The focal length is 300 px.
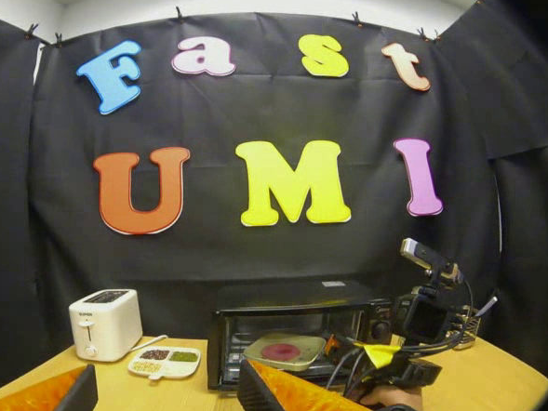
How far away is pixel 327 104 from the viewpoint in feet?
3.21

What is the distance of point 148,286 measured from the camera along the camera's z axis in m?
0.78

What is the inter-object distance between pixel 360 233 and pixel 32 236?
40.86 inches

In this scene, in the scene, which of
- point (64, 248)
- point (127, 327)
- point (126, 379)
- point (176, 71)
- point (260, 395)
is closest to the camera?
point (260, 395)

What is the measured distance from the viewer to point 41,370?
383mm

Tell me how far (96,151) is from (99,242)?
354mm

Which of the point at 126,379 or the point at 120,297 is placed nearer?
the point at 126,379

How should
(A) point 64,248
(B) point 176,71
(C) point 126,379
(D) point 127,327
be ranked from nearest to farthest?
(C) point 126,379, (D) point 127,327, (A) point 64,248, (B) point 176,71

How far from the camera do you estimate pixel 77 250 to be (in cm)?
75.9

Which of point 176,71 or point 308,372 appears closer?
point 308,372

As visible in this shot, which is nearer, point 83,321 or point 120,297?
point 83,321

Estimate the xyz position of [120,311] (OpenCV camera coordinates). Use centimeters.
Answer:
(-32.6, 26.8, 54.9)

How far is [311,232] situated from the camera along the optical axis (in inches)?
34.41

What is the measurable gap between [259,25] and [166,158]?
77.4cm

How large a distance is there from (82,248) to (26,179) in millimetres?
331

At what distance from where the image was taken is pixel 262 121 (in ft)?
3.08

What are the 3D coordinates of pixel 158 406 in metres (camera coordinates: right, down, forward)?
(-0.165, 0.392, 0.372)

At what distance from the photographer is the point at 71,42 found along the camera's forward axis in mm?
888

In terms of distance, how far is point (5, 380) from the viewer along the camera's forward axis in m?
0.44

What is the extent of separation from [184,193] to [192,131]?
239 millimetres

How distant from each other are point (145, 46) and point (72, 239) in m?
0.89

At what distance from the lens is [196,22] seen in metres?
0.99

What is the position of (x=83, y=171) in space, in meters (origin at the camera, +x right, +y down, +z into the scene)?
(-0.597, -0.142, 0.807)
